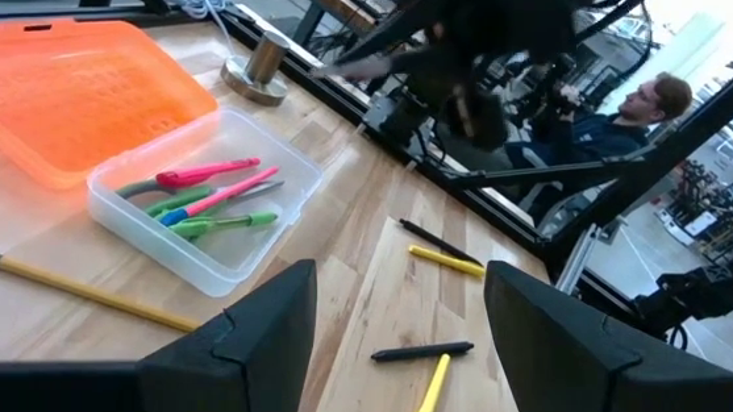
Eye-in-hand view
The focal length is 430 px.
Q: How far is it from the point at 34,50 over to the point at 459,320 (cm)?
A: 49 cm
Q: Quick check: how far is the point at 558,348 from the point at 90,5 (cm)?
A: 70 cm
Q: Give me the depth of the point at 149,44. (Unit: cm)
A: 46 cm
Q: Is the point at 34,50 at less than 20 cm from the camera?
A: nope
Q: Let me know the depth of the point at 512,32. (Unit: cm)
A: 28 cm
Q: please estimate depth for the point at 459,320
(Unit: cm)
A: 49 cm
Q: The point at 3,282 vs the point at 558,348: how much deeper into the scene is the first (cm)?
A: 17 cm
